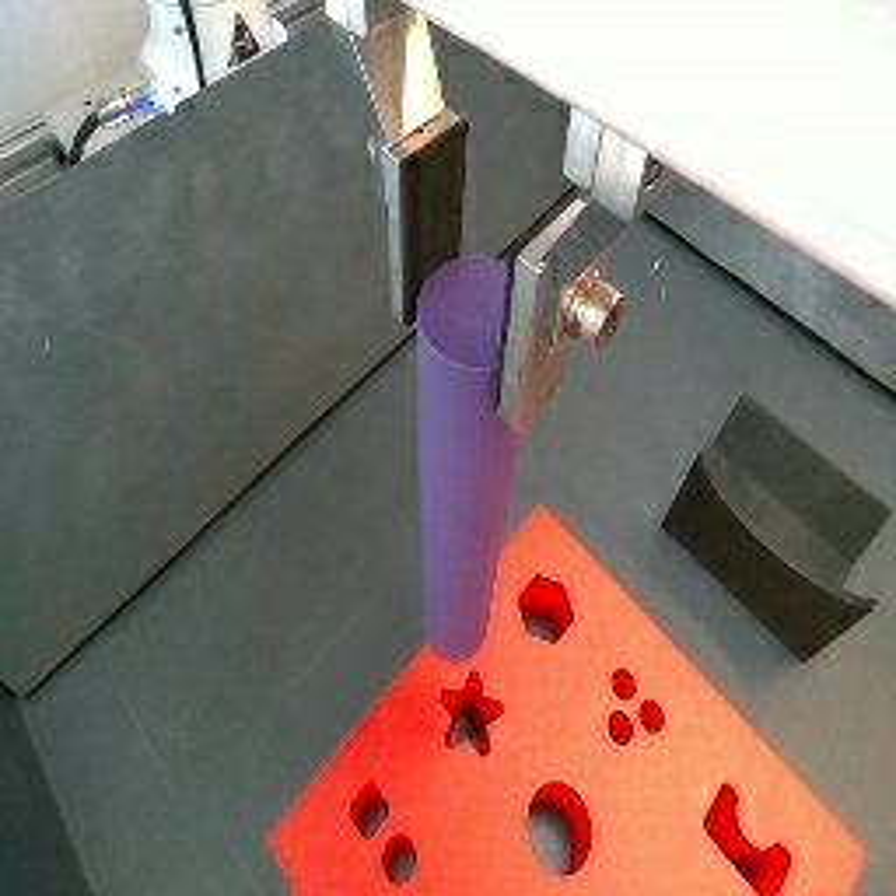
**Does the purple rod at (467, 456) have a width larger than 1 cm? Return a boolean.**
true

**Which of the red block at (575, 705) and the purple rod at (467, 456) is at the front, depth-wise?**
the purple rod

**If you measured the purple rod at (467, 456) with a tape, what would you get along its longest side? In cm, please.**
15.3 cm

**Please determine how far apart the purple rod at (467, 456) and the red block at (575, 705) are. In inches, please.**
8.0 in

